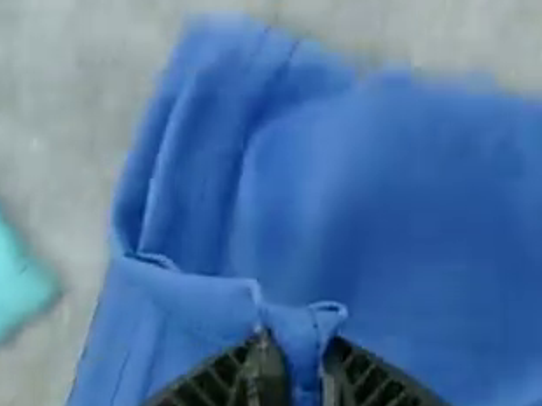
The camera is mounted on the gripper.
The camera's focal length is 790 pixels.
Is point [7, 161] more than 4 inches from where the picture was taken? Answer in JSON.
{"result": true}
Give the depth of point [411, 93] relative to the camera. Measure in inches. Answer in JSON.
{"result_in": 7.3}
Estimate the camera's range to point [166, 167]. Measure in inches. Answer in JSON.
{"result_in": 7.2}
